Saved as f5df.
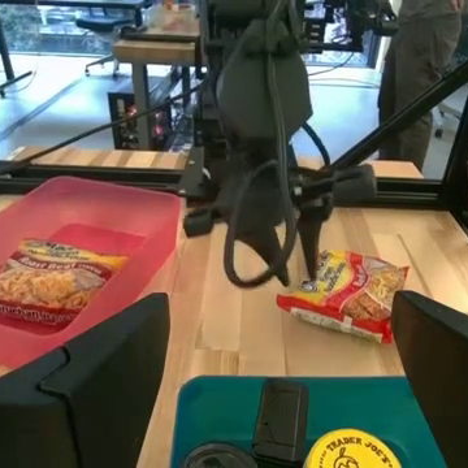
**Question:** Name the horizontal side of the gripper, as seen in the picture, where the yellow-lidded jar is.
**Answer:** right

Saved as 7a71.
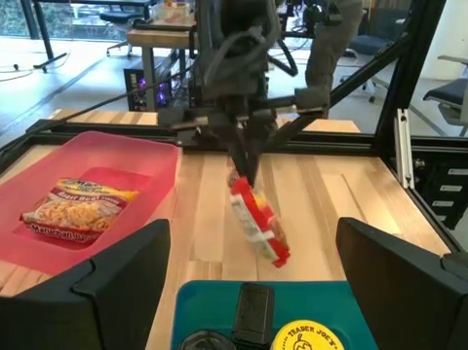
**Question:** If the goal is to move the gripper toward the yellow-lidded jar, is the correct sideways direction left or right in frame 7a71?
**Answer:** right

